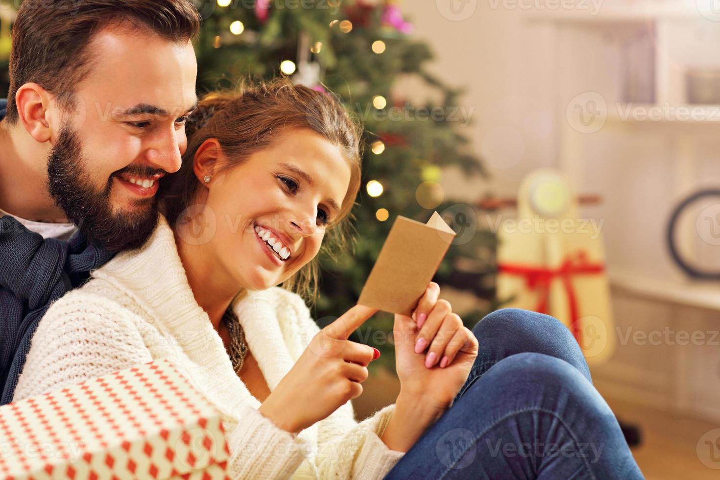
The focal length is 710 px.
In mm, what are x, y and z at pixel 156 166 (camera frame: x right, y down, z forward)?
(-313, -114, 1101)

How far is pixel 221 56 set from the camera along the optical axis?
6.15 feet

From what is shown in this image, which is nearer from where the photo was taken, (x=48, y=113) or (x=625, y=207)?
(x=48, y=113)

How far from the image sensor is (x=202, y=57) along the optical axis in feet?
6.15

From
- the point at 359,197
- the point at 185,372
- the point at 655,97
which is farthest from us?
the point at 655,97

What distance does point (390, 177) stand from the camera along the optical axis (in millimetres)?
2135

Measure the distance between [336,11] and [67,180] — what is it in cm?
112

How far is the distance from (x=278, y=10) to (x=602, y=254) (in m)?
1.50

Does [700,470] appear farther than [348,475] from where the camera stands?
Yes

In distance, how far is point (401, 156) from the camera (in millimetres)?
2111

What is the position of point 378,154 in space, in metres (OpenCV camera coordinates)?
(0.05, -0.25, 2.07)

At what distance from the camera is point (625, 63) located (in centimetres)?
279

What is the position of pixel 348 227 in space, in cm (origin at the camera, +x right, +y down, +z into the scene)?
(-3, -4, 201)

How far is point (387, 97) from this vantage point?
2240 mm

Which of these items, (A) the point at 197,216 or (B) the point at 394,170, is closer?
(A) the point at 197,216

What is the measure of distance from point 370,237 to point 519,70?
4.71 ft

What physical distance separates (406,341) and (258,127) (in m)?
0.44

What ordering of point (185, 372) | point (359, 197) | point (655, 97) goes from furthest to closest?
point (655, 97) > point (359, 197) > point (185, 372)

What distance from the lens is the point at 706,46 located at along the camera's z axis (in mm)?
2506

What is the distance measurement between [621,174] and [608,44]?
0.52m

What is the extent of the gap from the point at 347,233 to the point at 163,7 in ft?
3.60

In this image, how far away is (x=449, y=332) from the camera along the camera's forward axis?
0.99 meters

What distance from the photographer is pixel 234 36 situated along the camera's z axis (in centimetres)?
193
